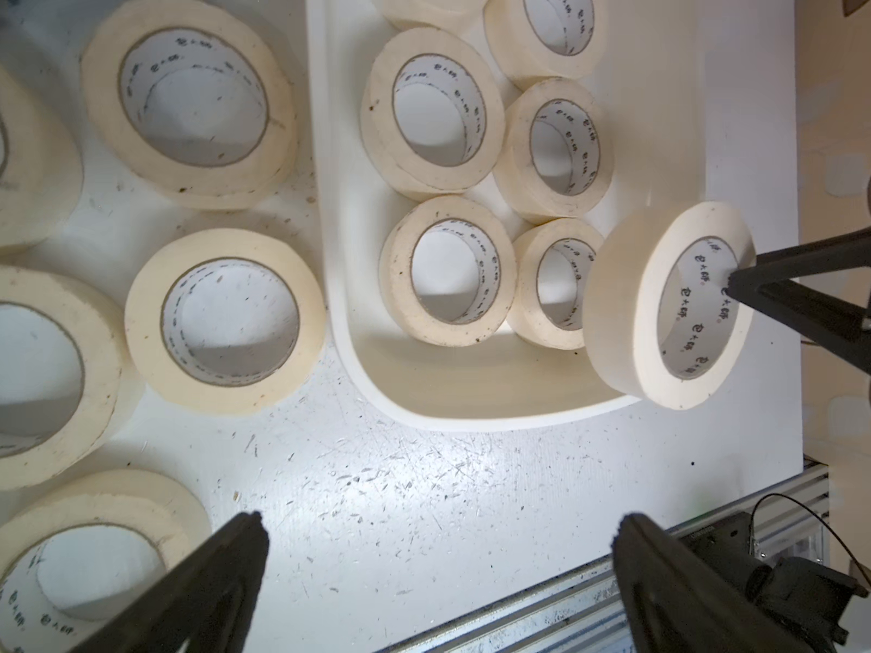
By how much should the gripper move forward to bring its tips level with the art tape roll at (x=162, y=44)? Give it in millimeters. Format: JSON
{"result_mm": 216}
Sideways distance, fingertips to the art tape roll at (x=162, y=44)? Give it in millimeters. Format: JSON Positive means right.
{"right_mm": -175}
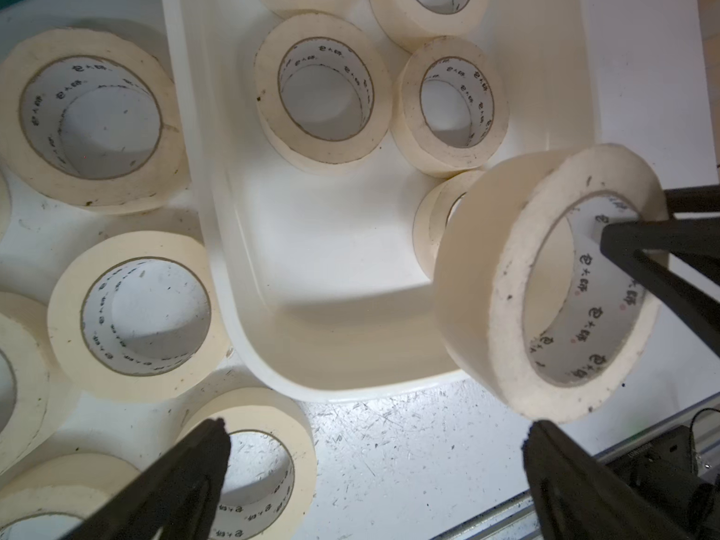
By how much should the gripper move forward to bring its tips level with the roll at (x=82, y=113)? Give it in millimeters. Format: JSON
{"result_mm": 201}
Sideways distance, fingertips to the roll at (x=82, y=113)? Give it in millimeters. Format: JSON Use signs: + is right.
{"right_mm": -229}
